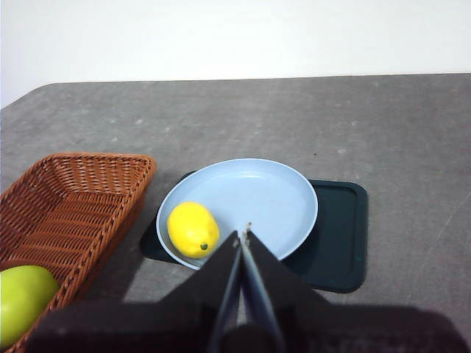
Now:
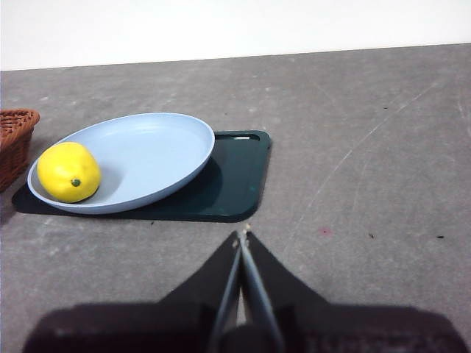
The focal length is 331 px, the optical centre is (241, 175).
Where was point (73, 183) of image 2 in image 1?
[202, 247]
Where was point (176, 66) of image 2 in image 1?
[256, 86]
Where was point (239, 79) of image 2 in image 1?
[323, 109]
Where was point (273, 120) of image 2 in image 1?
[365, 168]
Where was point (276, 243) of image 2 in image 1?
hidden
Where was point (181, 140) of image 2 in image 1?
[280, 192]
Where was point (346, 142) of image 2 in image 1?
[445, 203]
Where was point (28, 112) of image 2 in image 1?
[146, 160]
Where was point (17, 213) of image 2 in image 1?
[145, 259]
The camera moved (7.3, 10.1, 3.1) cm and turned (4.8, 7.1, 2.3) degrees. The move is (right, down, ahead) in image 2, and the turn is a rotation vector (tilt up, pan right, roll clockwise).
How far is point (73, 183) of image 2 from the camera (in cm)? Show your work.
Same point in image 1: (202, 247)
Lens distortion: small
Corrected for the turn = (202, 247) rotated by (-4.8, -7.1, -2.3) degrees = (162, 281)
Parallax in y = 281 − 183 = 98 px
Pixels from centre = 281 − 175 = 106 px
Depth = (focal length × move down − pixels from centre × move ahead) ÷ parallax = (331 × 10.1 − 106 × 3.1) ÷ 98 = (3343.1 − 328.6) ÷ 98 = 3014.5 ÷ 98 = 30.8 cm
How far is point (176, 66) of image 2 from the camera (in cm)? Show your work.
Same point in image 1: (256, 86)
Lens distortion: small
Corrected for the turn = (256, 86) rotated by (-4.8, -7.1, -2.3) degrees = (212, 115)
Parallax in y = 115 − 66 = 49 px
Pixels from centre = 115 − 175 = -60 px
Depth = (focal length × move down − pixels from centre × move ahead) ÷ parallax = (331 × 10.1 − (-60) × 3.1) ÷ 49 = (3343.1 − (-186)) ÷ 49 = 3529.1 ÷ 49 = 72.0 cm
